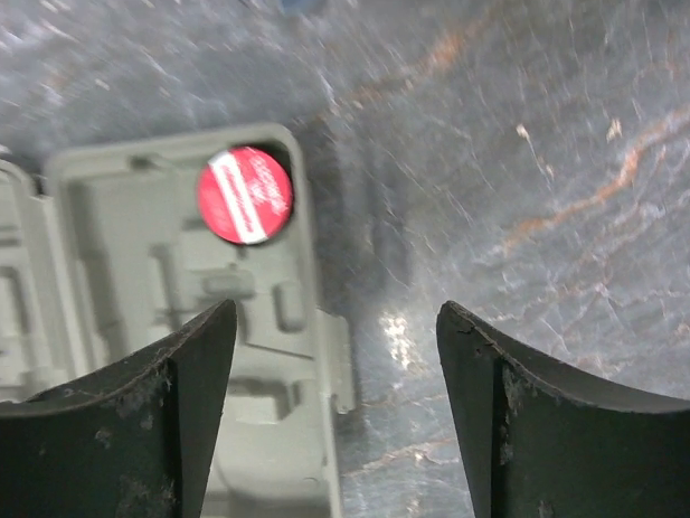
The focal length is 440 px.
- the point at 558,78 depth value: 0.221 m
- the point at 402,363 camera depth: 0.241 m
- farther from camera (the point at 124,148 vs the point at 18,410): The point at 124,148
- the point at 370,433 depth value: 0.247 m
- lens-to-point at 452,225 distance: 0.231 m
